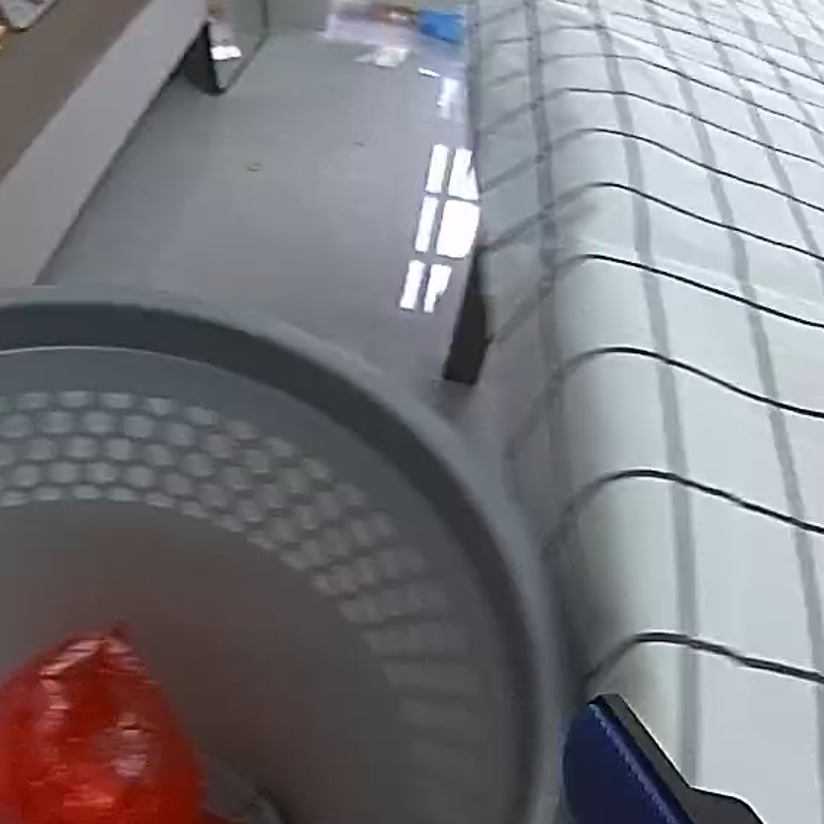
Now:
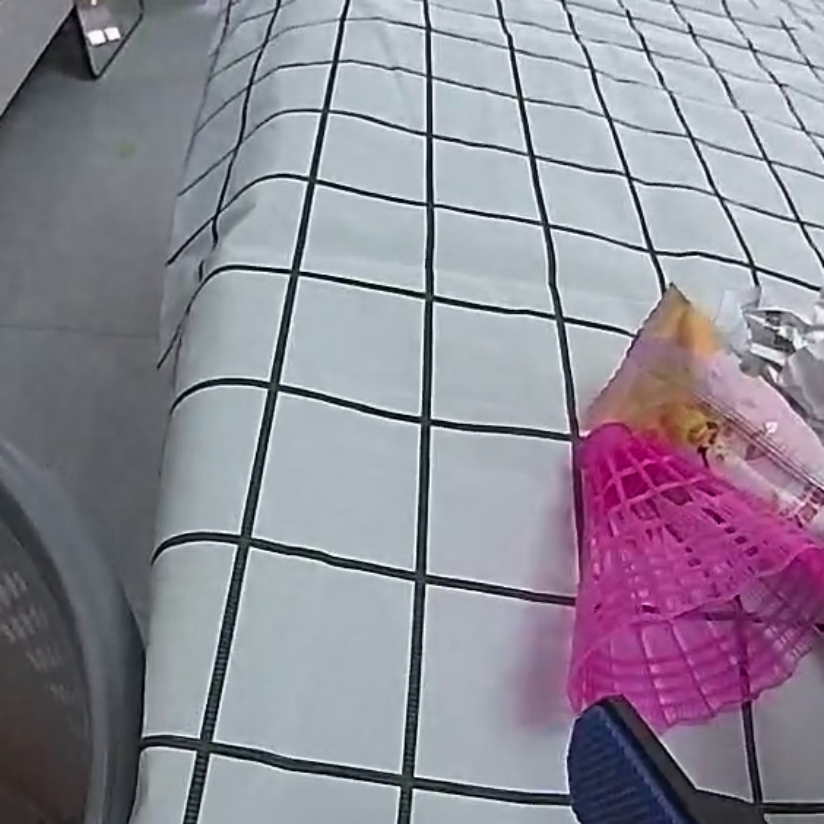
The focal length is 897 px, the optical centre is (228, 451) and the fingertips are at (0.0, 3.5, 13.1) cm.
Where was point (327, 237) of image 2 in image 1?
[663, 242]
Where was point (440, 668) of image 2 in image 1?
out of view
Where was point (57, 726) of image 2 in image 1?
[354, 678]
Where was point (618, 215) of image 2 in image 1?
out of view
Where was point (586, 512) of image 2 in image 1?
out of view
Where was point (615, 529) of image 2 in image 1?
out of view
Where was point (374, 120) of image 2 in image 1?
[665, 148]
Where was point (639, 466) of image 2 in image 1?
out of view
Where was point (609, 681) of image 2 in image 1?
out of view
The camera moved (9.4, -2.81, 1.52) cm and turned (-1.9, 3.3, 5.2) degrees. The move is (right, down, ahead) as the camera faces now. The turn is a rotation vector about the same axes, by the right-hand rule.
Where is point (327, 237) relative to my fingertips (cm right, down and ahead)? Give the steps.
Match in image 1: (663, 242)
Lens distortion: too large to triangulate
Depth ≈ 26.3 cm
Right of the camera ≈ 3.0 cm
Down from the camera ≈ -6.4 cm
From the fingertips = (right, down, depth) − fingertips = (3.0, -6.4, 26.3) − (0.0, 3.5, 13.1) = (3.0, -9.9, 13.2) cm
Between the fingers? no
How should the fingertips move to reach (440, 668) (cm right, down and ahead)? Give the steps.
Match in image 1: out of view, so can't triangulate
Depth ≈ 17.5 cm
Right of the camera ≈ 4.3 cm
Down from the camera ≈ 4.4 cm
From the fingertips = (right, down, depth) − fingertips = (4.3, 4.4, 17.5) − (0.0, 3.5, 13.1) = (4.3, 0.9, 4.4) cm
Between the fingers? no
